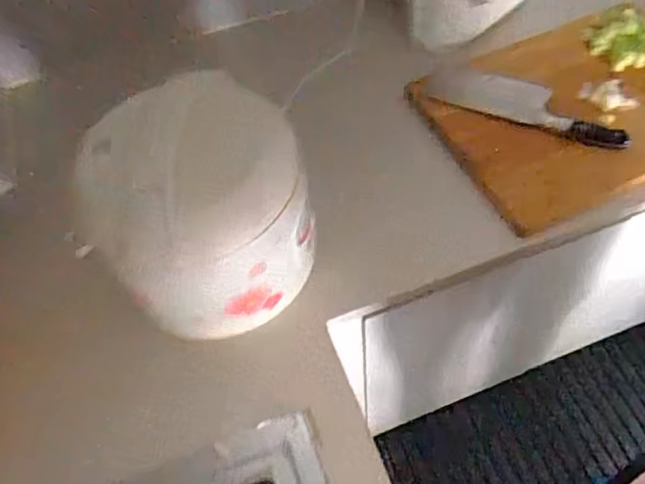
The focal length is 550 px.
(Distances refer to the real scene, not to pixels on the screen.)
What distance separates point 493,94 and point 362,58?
9.65 inches

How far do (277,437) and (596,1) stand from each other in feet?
3.276

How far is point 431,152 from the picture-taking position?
2.799ft

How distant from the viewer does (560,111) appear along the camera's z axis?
0.775m

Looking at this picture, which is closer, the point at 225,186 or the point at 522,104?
the point at 225,186

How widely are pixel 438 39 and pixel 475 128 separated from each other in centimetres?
21.5

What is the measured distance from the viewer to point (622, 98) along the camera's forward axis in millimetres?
766

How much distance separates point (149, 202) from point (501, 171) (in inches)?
18.08

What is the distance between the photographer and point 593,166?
2.379 ft

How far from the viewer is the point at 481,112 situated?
2.533ft

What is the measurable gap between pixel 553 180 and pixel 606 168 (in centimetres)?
7.3

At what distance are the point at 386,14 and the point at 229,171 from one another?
43.7cm

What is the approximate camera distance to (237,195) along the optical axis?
1.935 feet

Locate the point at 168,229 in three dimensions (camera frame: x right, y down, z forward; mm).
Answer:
(-162, -13, 582)

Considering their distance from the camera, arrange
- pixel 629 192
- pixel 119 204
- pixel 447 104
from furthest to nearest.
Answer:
pixel 447 104, pixel 629 192, pixel 119 204

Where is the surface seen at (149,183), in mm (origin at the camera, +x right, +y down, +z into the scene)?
(-177, -60, 570)

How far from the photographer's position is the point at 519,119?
2.510 ft

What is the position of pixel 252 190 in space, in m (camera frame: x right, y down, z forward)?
(-0.075, -0.056, 0.594)

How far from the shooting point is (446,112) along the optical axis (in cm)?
78.5

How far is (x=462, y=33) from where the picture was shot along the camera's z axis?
87.5 cm

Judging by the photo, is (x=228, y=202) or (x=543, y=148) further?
(x=543, y=148)

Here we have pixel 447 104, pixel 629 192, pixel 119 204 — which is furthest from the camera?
pixel 447 104
